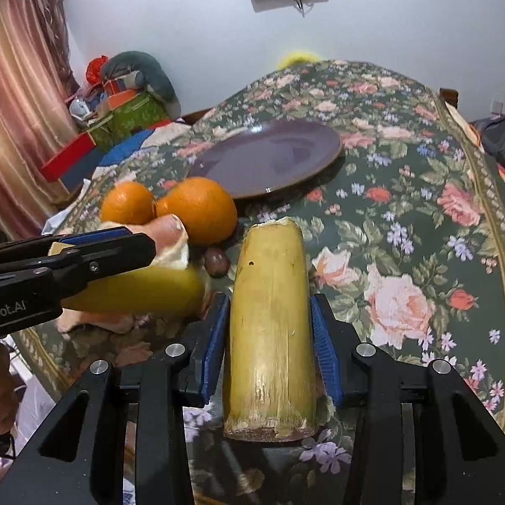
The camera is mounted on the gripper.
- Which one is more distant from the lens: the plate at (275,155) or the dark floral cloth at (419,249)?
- the plate
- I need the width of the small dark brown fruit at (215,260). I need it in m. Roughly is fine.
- 0.02m
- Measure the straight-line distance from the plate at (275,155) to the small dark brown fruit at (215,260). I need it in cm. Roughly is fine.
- 18cm
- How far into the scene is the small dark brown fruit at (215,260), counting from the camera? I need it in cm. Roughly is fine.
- 20cm
